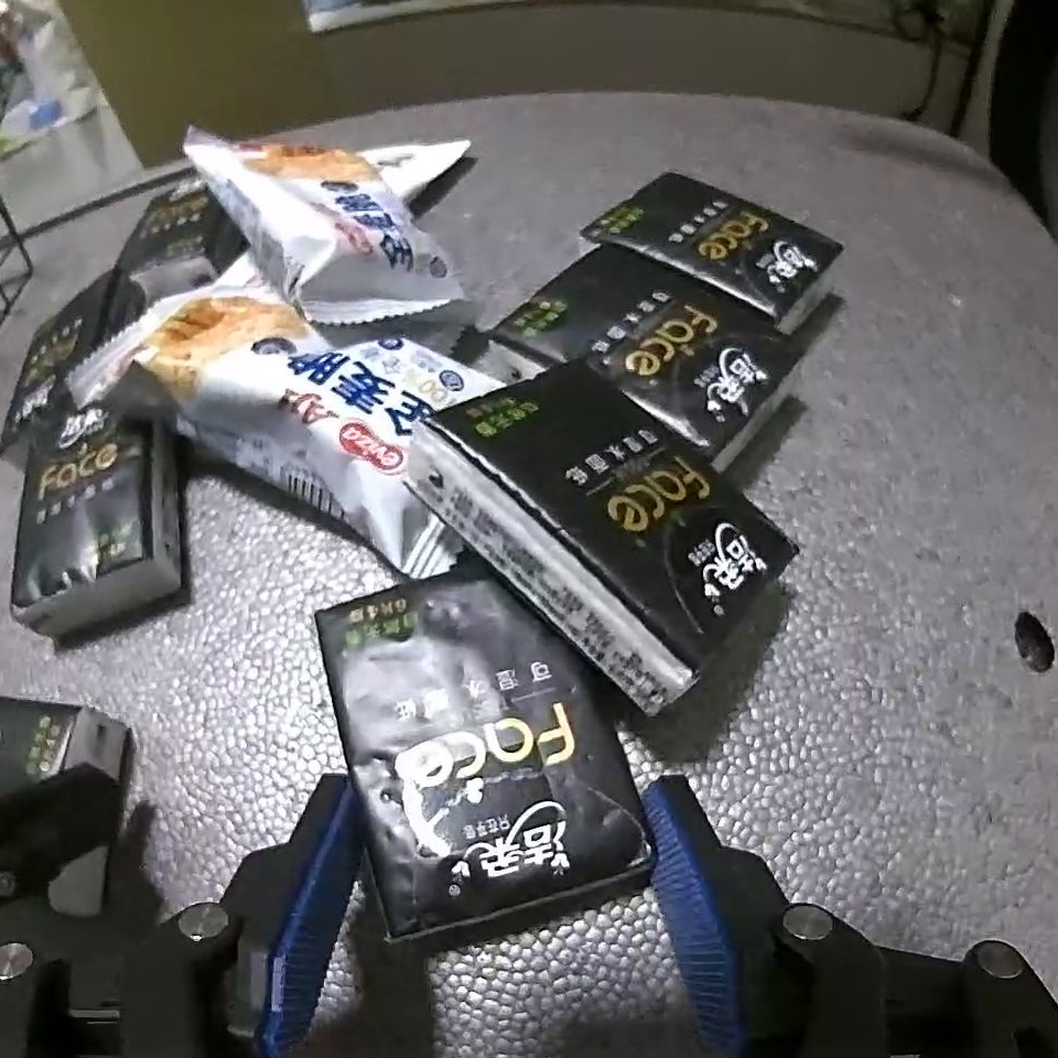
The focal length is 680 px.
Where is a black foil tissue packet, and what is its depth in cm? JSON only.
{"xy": [484, 757], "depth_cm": 11.7}
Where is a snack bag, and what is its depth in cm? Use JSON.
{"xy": [331, 235], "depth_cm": 14.1}
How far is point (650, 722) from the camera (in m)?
0.131
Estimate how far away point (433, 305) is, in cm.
16.0
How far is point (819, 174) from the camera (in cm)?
19.8
